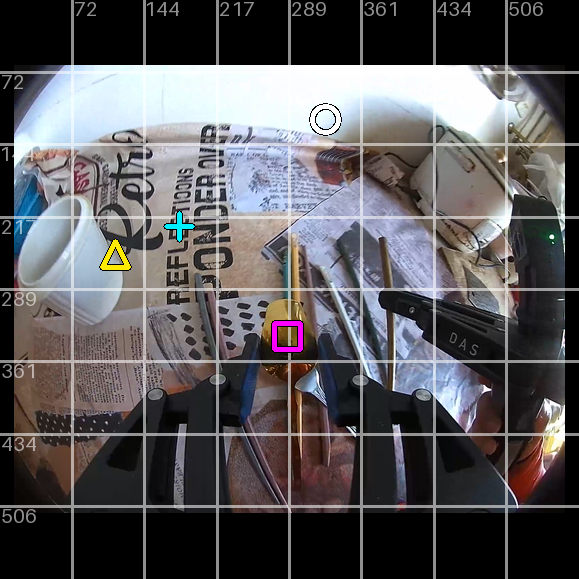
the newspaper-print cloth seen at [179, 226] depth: 207 millimeters
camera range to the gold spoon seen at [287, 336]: 115 millimeters
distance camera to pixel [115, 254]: 171 millimeters
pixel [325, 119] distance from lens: 284 millimeters
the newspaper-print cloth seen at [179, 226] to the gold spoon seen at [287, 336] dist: 180 millimeters
